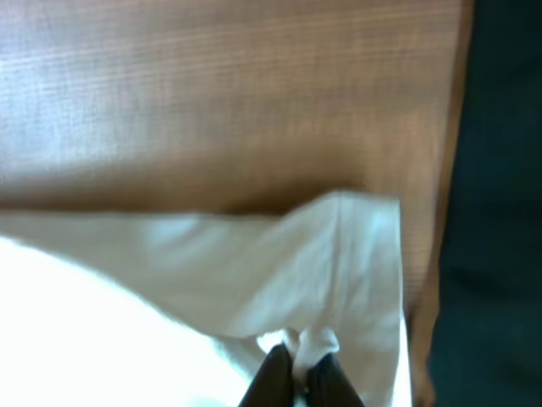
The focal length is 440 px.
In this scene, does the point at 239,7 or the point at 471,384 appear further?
the point at 471,384

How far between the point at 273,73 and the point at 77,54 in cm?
9.7

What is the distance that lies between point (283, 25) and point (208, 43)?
0.120ft

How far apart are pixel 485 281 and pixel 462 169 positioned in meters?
0.060

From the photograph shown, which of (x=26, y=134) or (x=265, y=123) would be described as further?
(x=26, y=134)

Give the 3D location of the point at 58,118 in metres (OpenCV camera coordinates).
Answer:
(-0.108, -0.044, 0.233)

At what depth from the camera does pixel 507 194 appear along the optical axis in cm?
20.2

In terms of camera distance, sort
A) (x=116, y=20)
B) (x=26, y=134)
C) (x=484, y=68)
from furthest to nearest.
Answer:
1. (x=26, y=134)
2. (x=116, y=20)
3. (x=484, y=68)

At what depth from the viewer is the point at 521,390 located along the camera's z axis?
0.731 ft

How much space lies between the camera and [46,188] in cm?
24.6

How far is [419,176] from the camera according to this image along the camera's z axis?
0.211 m

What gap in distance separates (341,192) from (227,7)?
10.2 centimetres

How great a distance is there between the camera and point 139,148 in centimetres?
23.1

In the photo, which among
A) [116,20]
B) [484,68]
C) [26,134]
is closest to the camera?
[484,68]

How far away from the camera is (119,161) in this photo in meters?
0.235

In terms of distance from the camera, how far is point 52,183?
0.802ft

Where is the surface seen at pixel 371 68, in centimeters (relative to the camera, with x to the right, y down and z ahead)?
(4.7, -6.3, 20.1)

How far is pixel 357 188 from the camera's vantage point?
0.217m

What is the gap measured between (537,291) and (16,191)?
28.0 cm

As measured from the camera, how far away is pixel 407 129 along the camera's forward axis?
206 mm

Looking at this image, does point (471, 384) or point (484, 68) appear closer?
point (484, 68)

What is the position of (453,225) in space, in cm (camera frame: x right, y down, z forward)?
(9.2, 1.1, 21.3)
